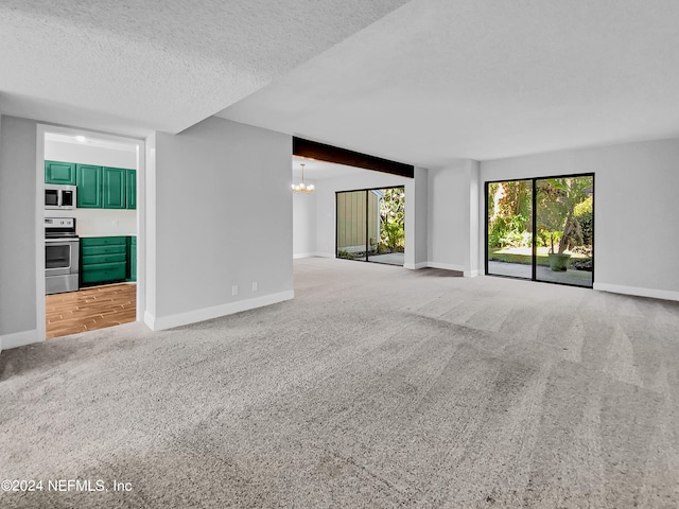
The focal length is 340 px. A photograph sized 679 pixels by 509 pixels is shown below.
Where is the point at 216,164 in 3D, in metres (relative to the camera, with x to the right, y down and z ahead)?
(-1.51, -1.11, 4.23)

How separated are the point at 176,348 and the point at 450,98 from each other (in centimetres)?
371

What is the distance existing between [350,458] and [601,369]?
235cm

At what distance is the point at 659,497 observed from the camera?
1.51 metres

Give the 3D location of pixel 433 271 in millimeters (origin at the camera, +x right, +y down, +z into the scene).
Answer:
(2177, 406, 7945)

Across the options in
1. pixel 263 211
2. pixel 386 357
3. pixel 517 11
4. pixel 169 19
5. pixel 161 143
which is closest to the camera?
pixel 169 19

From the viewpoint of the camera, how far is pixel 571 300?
5227 mm

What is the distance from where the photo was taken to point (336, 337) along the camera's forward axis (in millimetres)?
3592

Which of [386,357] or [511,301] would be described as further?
[511,301]

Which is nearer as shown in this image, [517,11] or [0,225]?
[517,11]

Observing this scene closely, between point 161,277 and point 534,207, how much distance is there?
6.70 metres

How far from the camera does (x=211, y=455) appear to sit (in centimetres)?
179

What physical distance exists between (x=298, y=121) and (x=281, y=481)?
392 cm

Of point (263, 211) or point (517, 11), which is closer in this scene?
point (517, 11)

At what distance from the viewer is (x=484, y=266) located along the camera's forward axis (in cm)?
763

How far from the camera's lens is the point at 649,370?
9.17 ft

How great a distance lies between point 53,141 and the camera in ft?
18.3

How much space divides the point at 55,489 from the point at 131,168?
6071 millimetres

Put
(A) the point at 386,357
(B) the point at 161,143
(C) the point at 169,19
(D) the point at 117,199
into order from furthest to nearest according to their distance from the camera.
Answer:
1. (D) the point at 117,199
2. (B) the point at 161,143
3. (A) the point at 386,357
4. (C) the point at 169,19

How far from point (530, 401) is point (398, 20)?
2661mm

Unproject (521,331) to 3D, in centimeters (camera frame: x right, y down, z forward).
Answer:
(201, 85, 379)

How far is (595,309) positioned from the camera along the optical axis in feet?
15.5

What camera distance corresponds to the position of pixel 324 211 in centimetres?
1070
